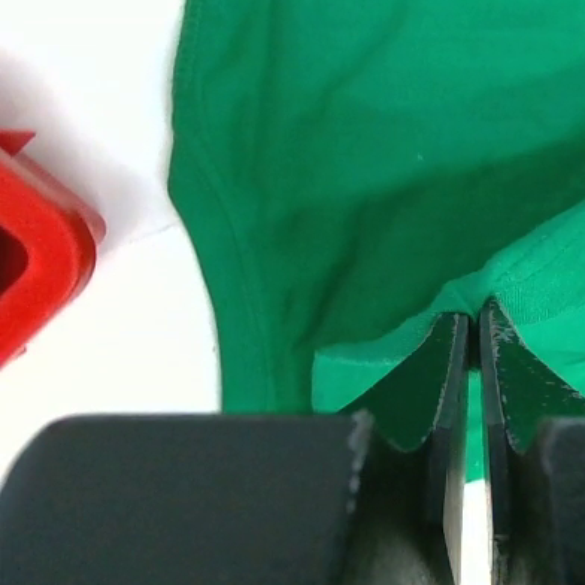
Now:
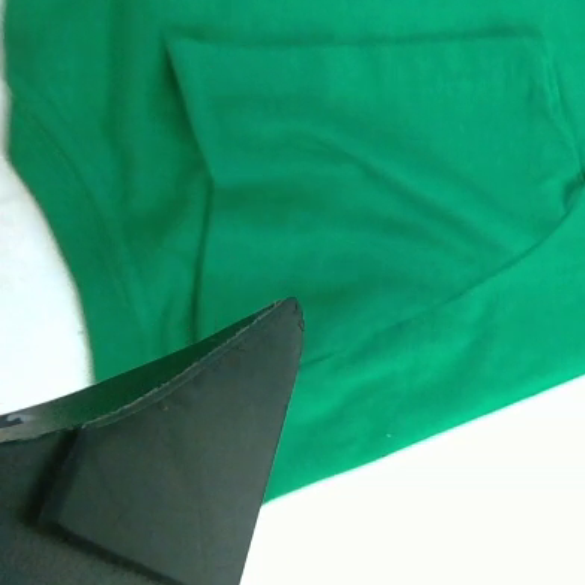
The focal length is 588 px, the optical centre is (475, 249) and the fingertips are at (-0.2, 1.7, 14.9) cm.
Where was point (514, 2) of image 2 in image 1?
out of view
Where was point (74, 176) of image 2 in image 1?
[219, 211]
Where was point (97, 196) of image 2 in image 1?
[237, 231]
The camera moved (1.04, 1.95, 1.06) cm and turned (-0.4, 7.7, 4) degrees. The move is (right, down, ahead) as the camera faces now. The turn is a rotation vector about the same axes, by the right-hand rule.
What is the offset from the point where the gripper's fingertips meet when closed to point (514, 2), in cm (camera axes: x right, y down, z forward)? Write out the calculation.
Same point in image 1: out of view, so can't triangulate
Estimated depth ≈ 26.9 cm
Right of the camera = (x − centre x) × depth / focal length = (514 − 475) × 26.9 / 588 = 1.8 cm
Down from the camera = (y − centre y) × depth / focal length = (2 − 249) × 26.9 / 588 = -11.3 cm
Offset = (right, down, depth) − fingertips = (1.8, -11.3, 26.9) − (-0.2, 1.7, 14.9) = (2.0, -13.0, 12.0) cm
Would closing now pinch that exact spot? no
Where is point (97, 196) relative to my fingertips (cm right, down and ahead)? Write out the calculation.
Same point in image 1: (237, 231)
Lens distortion: small
Corrected for the turn = (237, 231) rotated by (0.4, -7.7, -4) degrees = (138, 246)
Shift in y = 246 − 196 = 50 px
Pixels from centre = 246 − 249 = -3 px
Depth = (focal length × move down − pixels from centre × move ahead) / shift = (588 × 1.95 − (-3) × 1.06) / 50 = (1146.6 − (-3.18)) / 50 = 1149.78 / 50 = 23.0 cm
Right of the camera = (x − centre x) × depth / focal length = (97 − 475) × 23.0 / 588 = -14.8 cm
Down from the camera = (y − centre y) × depth / focal length = (196 − 249) × 23.0 / 588 = -2.1 cm
Offset = (right, down, depth) − fingertips = (-14.8, -2.1, 23.0) − (-0.2, 1.7, 14.9) = (-14.6, -3.8, 8.1) cm
Would closing now pinch that exact spot? no
